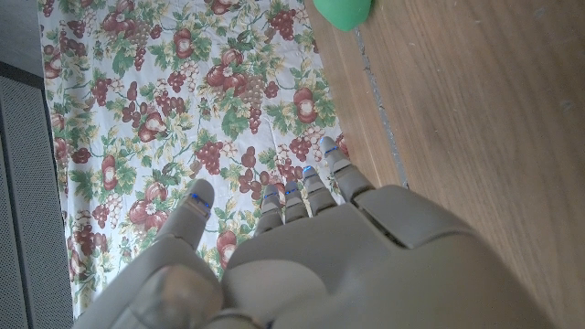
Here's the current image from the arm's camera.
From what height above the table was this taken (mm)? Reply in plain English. It's 136 mm up.
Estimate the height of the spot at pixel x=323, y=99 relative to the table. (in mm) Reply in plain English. Its height is 25 mm.
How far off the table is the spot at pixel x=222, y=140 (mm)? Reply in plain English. It's 326 mm up.
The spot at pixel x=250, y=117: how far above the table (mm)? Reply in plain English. It's 235 mm up.
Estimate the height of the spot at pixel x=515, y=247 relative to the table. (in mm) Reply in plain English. Its height is 0 mm.
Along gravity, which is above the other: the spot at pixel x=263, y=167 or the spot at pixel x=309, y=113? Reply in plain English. It's the spot at pixel x=263, y=167.
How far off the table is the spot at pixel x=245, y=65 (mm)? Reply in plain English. It's 212 mm up.
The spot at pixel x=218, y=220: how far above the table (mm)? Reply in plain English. It's 385 mm up.
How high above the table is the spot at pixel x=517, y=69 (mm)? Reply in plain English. Its height is 0 mm.
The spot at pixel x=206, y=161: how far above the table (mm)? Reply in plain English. Its height is 383 mm.
